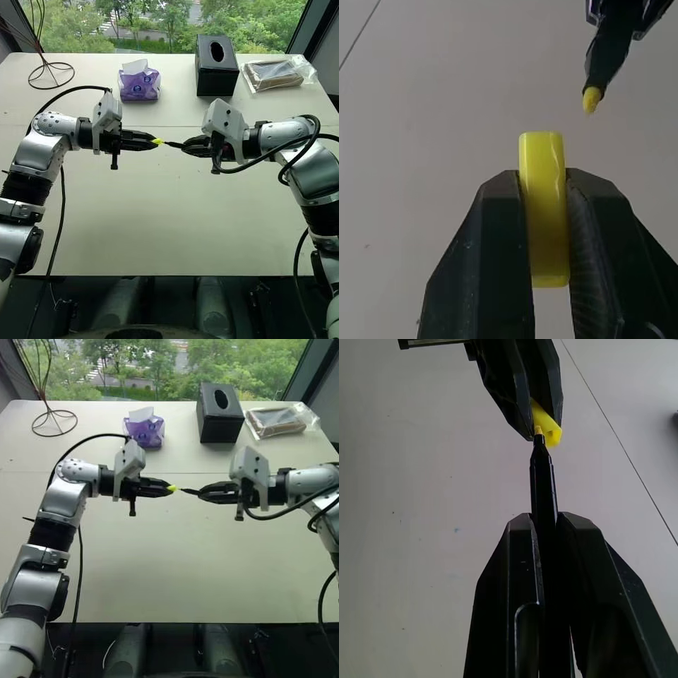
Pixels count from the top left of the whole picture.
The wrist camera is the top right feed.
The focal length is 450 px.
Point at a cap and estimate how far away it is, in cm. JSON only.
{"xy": [543, 205], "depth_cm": 9.0}
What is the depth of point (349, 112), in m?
0.31
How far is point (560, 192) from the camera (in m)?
0.09
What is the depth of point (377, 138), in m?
0.29
